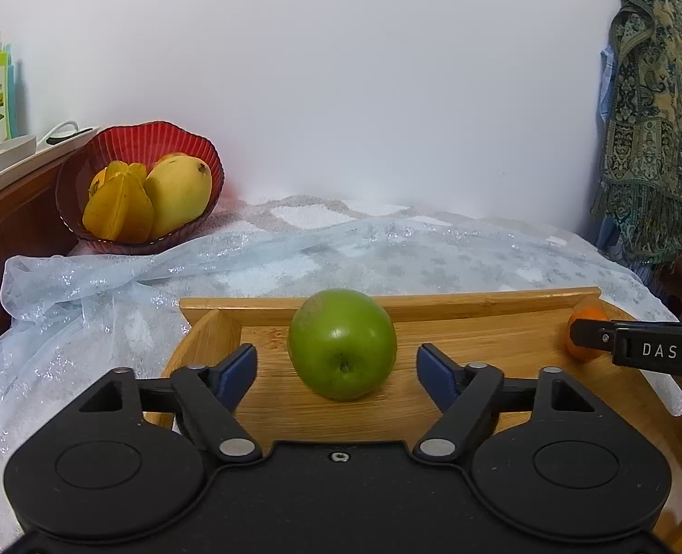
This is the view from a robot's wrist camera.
Estimate depth: point (320, 55). Measure in centimetres.
around 41.8cm

Estimate depth: point (282, 303). Measure in centimetres.
around 22.7cm

Estimate depth: point (464, 44). Measure in centimetres.
around 41.8cm

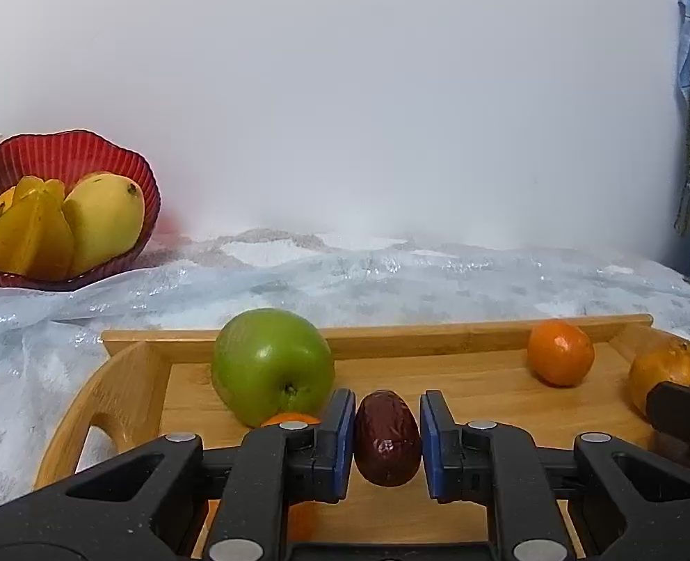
Estimate depth: point (676, 152). Measure in centimetres.
around 64.0cm

Estimate depth: point (537, 432). Measure in centimetres.
around 25.3cm

Estimate depth: point (11, 413). Measure in centimetres.
around 24.6cm

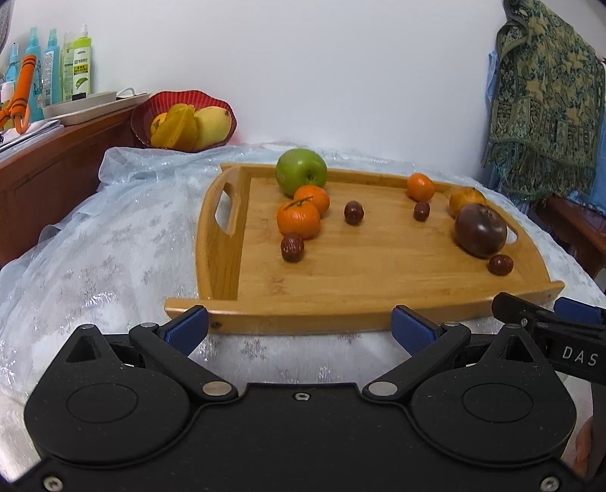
Estimate depth: point (208, 282). Measure in centimetres.
around 17.5cm

Estimate depth: point (176, 61). Measure in centimetres.
around 54.2cm

Estimate depth: point (123, 33). Measure in centimetres.
around 46.9cm

